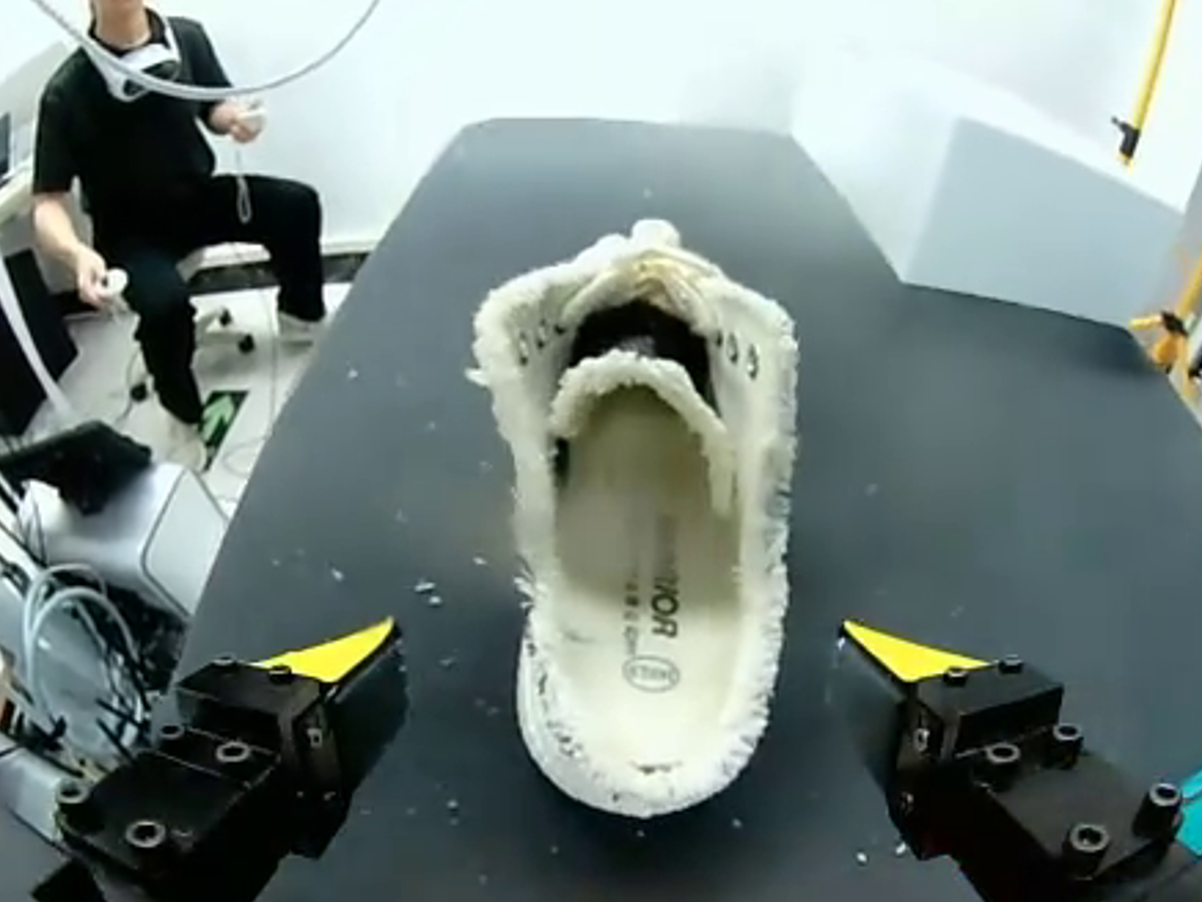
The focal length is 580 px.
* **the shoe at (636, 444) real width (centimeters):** 7.7
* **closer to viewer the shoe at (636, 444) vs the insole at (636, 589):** insole
